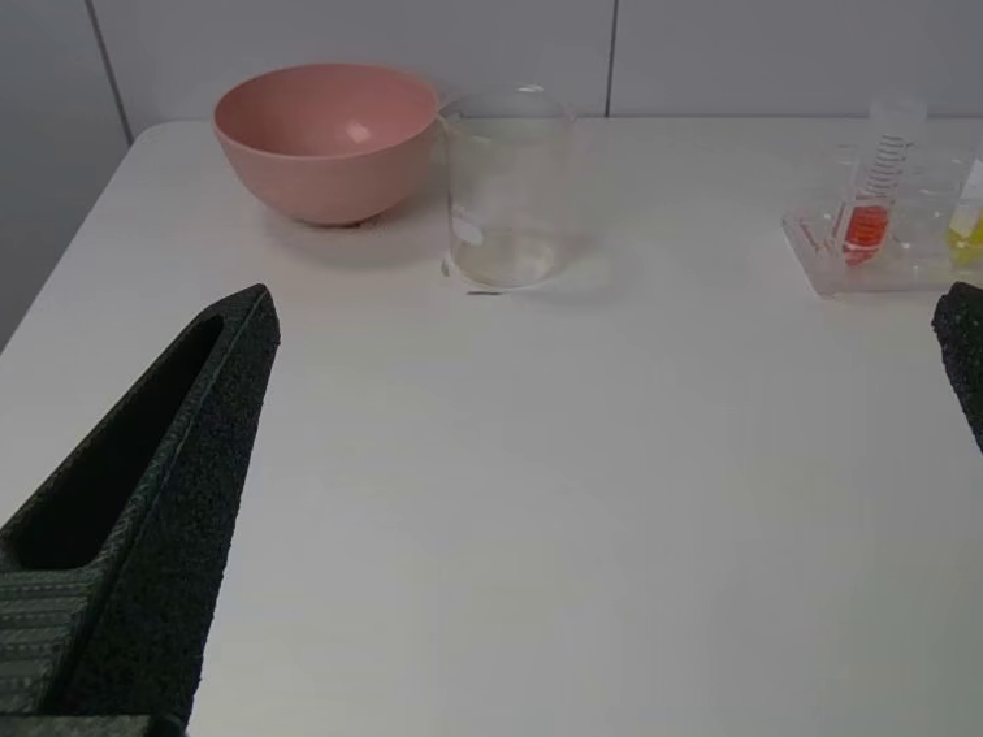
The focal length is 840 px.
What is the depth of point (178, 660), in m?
0.084
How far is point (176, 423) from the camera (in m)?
0.089
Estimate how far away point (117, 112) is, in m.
0.690
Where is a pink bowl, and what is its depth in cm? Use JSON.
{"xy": [320, 125], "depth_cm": 60.9}
